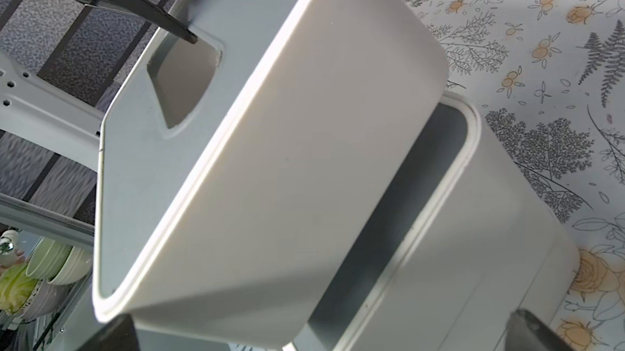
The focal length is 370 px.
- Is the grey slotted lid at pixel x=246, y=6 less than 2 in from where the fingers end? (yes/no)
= no
